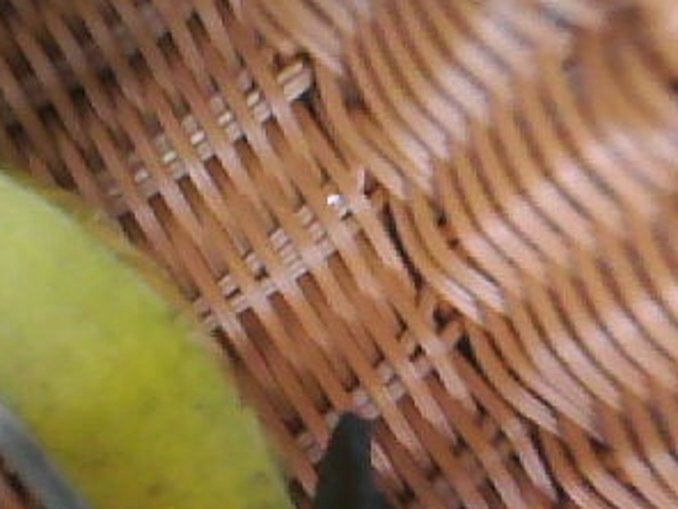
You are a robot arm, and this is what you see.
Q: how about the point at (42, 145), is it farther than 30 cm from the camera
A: Nope
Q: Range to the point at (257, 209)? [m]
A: 0.173 m
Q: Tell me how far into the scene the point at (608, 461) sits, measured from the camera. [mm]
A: 160 mm
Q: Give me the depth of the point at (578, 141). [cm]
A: 13.2 cm
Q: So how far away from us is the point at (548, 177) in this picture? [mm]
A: 139 mm
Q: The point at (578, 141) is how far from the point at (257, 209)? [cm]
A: 5.7 cm
